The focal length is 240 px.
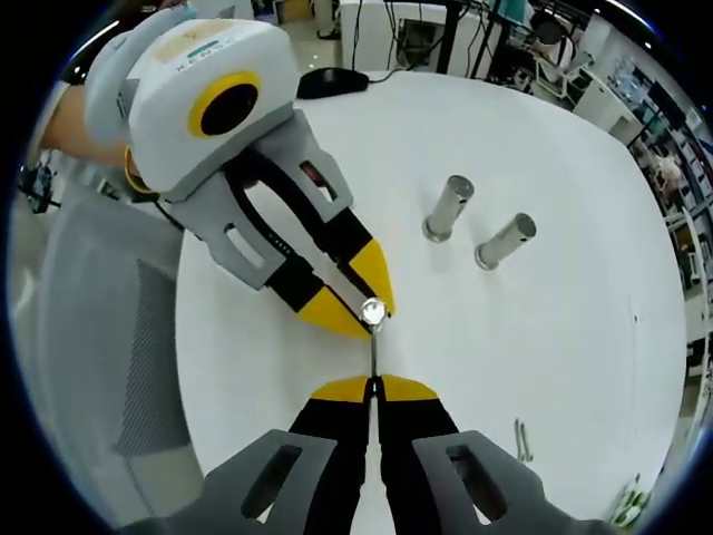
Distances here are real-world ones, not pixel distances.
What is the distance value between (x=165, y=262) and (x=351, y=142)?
0.814 feet

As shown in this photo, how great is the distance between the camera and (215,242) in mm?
95

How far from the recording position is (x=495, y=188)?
0.725ft

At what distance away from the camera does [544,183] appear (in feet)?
0.756

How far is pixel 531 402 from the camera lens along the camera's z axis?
0.506ft

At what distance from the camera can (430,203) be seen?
0.211 meters

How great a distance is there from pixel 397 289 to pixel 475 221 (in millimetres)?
103

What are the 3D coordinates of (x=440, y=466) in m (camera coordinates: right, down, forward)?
(0.018, 0.048, 0.042)

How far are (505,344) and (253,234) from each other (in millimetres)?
202

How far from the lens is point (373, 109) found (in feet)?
0.841

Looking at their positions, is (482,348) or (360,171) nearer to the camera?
(482,348)

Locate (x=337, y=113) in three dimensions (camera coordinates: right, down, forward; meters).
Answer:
(-0.041, -0.205, 0.253)

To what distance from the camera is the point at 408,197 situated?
212mm

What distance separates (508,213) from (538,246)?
0.159 ft

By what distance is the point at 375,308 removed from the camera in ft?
0.388

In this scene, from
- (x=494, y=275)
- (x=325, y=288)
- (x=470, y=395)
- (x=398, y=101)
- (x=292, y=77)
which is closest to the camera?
(x=292, y=77)

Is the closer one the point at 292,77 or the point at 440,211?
the point at 292,77
